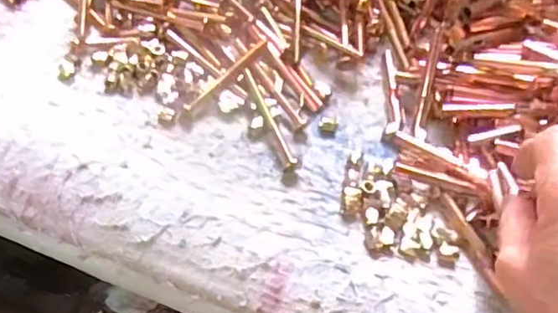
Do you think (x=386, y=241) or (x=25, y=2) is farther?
(x=25, y=2)

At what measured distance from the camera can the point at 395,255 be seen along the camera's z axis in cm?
29.6

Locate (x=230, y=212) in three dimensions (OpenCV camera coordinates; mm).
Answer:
(-26, 30, 282)

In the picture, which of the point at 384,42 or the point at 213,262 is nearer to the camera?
the point at 213,262

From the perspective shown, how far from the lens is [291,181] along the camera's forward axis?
310 millimetres

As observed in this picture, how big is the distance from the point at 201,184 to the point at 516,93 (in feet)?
0.610

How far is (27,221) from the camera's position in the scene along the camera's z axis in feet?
0.863

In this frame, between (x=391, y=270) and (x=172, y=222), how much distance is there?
0.372 feet

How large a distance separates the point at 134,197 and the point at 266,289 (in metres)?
0.081

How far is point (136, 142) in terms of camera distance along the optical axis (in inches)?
11.61

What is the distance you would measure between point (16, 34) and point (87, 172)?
0.122 metres

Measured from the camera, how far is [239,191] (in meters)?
0.295

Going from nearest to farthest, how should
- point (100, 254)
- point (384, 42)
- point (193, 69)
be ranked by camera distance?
point (100, 254) → point (193, 69) → point (384, 42)

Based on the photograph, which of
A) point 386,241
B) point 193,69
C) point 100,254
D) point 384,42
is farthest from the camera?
point 384,42

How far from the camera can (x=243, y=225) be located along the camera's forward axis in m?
0.279

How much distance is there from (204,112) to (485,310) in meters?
0.180

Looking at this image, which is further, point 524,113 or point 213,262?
point 524,113

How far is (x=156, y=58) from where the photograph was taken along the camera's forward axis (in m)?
0.329

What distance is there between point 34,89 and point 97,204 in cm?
8.8

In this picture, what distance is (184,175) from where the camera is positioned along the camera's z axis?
0.955ft

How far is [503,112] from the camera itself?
0.334 meters

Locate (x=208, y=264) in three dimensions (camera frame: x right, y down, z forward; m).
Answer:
(-0.035, 0.053, 0.264)

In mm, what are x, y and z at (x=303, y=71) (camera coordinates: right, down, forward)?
(14, -53, 355)
